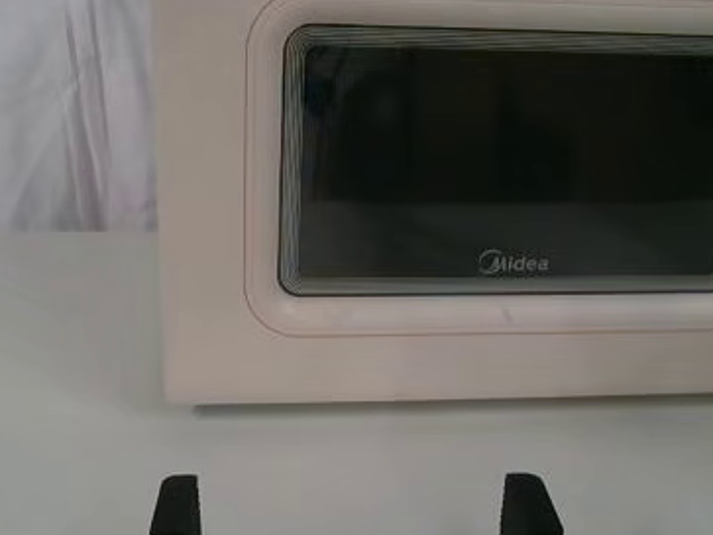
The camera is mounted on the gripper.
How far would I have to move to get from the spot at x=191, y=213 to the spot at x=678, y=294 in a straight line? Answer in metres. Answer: ~0.246m
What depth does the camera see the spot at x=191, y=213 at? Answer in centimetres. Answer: Looks like 33.8cm.
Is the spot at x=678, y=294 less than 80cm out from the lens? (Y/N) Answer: Y
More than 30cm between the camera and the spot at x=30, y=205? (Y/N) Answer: Y
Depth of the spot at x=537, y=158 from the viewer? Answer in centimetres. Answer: 35.9cm from the camera.
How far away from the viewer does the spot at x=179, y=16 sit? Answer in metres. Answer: The spot at x=179, y=16 sits about 0.300m away.
